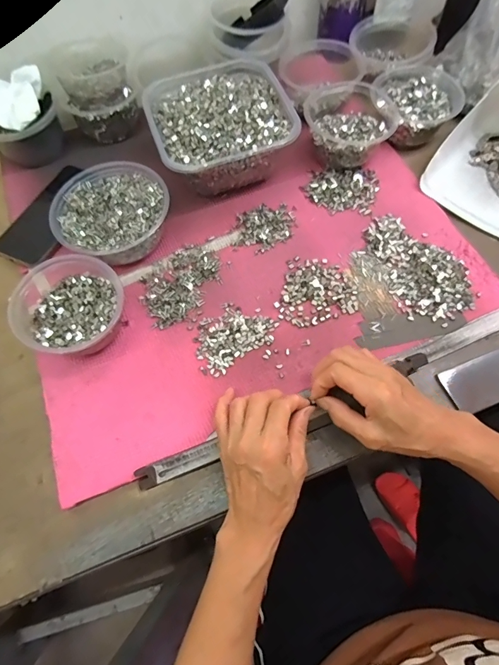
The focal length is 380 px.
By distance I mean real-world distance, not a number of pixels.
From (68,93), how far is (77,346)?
0.365 meters

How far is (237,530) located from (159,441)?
0.117m

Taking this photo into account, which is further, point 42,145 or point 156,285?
point 42,145

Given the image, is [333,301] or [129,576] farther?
[129,576]

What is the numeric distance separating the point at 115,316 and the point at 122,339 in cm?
4.6

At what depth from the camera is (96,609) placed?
77.9 centimetres

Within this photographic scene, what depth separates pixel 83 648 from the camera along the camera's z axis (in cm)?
89.7

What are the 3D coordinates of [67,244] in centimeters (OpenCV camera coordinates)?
(-20.2, -9.8, 42.7)

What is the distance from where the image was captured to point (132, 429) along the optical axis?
396mm

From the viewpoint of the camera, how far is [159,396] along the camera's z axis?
0.408 m

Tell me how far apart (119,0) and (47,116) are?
18.6 cm

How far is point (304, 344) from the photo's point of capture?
42.3 centimetres

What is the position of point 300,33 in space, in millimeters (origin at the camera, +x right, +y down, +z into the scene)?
(83, -488, 627)

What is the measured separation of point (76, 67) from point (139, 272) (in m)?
0.340

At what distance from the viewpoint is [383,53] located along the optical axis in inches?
23.27

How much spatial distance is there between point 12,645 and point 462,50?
126.4cm

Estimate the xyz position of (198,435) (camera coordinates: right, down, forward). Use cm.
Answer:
(-5.2, 10.4, 39.1)

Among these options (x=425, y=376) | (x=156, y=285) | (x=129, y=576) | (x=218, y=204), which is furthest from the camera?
(x=129, y=576)

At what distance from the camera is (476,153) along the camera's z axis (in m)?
0.521

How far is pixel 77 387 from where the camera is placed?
1.358ft

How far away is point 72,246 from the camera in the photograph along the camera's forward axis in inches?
16.67

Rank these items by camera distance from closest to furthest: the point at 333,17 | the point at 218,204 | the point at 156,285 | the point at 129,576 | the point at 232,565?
the point at 232,565 → the point at 156,285 → the point at 218,204 → the point at 333,17 → the point at 129,576
